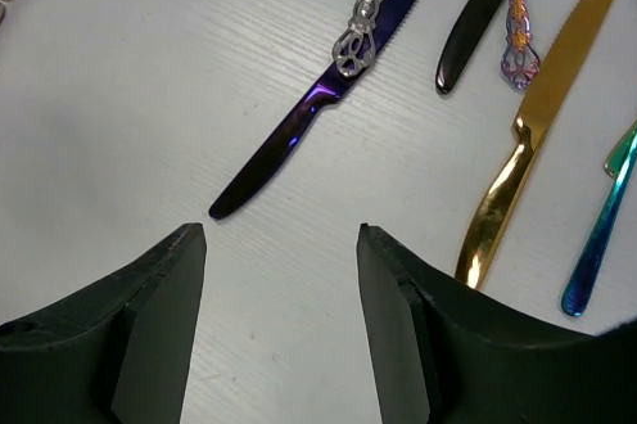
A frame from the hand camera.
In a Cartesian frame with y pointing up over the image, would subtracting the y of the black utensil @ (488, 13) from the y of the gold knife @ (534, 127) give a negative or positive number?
negative
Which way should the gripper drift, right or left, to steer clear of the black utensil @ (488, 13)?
left
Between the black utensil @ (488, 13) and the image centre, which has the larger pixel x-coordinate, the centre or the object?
the object
